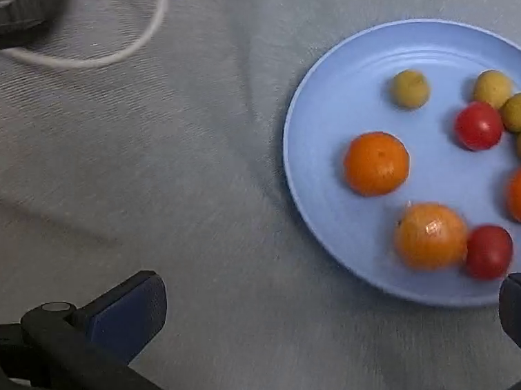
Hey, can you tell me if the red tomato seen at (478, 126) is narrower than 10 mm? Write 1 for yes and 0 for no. 0
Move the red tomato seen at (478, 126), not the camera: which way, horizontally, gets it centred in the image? left
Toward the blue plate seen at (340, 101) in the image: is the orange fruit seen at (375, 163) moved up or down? up
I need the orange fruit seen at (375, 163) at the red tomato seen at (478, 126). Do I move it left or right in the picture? right
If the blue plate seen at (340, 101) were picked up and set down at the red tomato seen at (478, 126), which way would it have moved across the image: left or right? right
